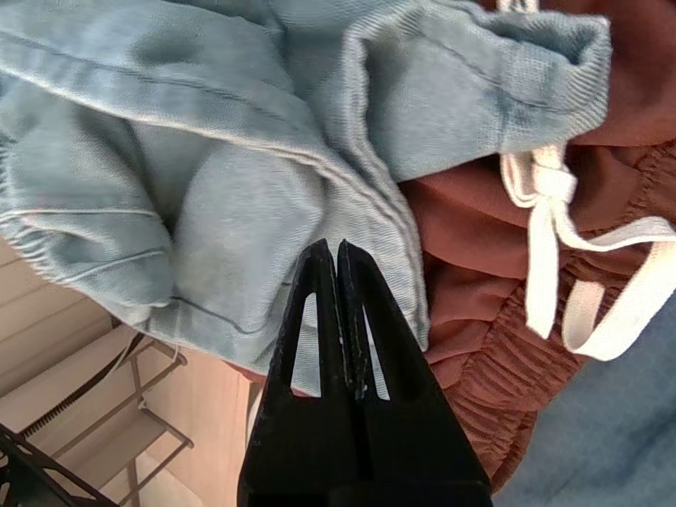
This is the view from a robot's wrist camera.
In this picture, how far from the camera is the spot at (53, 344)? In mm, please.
Estimated at 1437 millimetres.
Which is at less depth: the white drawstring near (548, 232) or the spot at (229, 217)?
The white drawstring near (548, 232) is closer to the camera.
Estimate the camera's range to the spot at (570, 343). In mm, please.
185 millimetres or so.
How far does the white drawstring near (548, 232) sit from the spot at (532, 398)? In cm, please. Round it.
It's about 9 centimetres.
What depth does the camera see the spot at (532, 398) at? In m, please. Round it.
The spot at (532, 398) sits about 0.21 metres away.
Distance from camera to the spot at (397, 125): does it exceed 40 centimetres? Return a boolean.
false
